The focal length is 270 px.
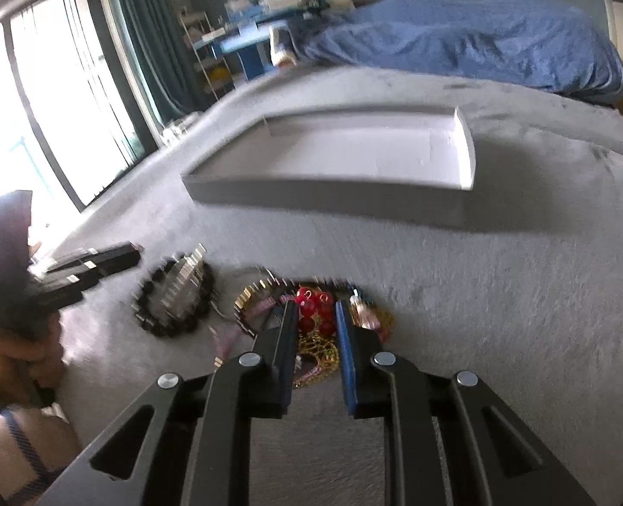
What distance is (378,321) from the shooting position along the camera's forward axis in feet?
0.454

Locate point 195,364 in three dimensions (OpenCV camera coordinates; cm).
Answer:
(-7.3, 7.1, 14.7)

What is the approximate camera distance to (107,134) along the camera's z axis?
145.9 centimetres

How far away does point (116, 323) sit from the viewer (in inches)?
7.30

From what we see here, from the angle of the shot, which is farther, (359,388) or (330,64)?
(330,64)

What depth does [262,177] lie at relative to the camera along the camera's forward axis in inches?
8.56

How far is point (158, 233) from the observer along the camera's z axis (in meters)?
0.273

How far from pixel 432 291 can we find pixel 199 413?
0.138 m

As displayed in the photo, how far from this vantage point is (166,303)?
0.187 m

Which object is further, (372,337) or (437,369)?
(437,369)

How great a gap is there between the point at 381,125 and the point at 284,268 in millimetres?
245

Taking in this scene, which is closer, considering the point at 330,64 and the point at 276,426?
the point at 276,426

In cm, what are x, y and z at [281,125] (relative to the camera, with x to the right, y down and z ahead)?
(-4.7, -19.6, 37.7)

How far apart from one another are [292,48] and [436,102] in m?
0.770

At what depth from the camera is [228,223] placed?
24.8 centimetres

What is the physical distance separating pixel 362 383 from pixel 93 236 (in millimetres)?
446

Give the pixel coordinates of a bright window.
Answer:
(36, 112)

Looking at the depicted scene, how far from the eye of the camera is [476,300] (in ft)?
0.443
